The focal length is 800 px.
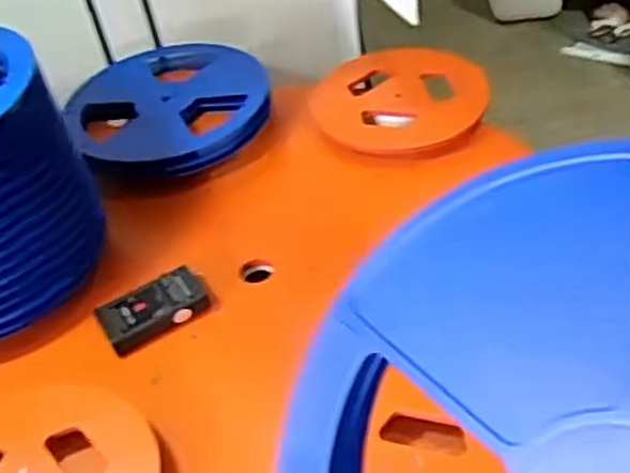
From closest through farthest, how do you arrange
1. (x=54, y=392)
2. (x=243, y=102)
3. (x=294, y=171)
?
(x=54, y=392), (x=294, y=171), (x=243, y=102)

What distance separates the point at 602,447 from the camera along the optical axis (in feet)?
1.034

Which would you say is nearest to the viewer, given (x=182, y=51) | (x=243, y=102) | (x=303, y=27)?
(x=243, y=102)

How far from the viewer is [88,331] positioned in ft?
3.195

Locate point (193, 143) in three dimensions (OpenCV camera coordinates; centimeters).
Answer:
(-18.0, -13.7, 118.6)

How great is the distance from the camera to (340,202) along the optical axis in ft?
3.670

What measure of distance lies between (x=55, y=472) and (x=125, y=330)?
0.195 metres

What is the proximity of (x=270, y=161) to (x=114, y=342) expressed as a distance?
1.152ft

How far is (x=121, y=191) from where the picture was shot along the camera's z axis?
118.3 cm

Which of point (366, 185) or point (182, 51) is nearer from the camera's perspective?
point (366, 185)

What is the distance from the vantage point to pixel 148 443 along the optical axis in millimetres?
873

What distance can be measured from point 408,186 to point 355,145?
0.329 ft

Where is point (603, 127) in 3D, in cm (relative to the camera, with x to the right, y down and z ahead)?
(74.3, -27.9, 202.5)

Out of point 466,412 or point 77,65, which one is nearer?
point 466,412

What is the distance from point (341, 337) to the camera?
0.385 m

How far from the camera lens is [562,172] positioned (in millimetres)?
340

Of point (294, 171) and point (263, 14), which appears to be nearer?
point (294, 171)

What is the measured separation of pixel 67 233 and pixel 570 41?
1.718 metres

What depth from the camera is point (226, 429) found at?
0.904m

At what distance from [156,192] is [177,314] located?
279 millimetres

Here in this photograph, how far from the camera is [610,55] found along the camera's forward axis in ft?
7.192

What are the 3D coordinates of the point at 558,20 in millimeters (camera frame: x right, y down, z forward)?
(717, -634, 2318)

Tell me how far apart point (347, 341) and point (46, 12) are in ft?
3.838
